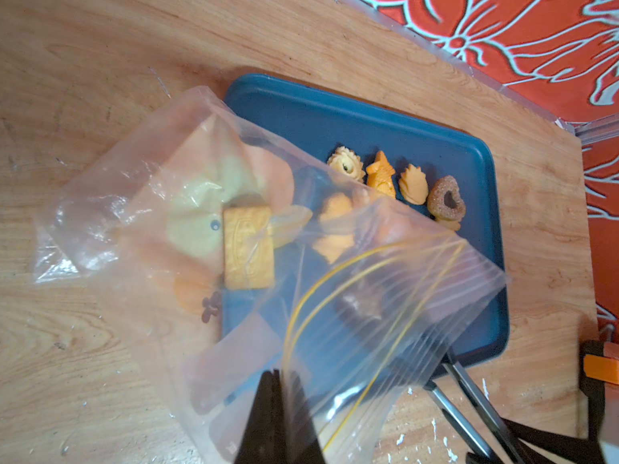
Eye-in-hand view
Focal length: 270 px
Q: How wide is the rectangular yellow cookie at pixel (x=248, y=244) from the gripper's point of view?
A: ~0.037 m
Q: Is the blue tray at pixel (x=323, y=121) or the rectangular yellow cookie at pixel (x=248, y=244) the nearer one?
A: The rectangular yellow cookie
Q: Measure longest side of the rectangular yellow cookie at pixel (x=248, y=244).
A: ~0.058 m
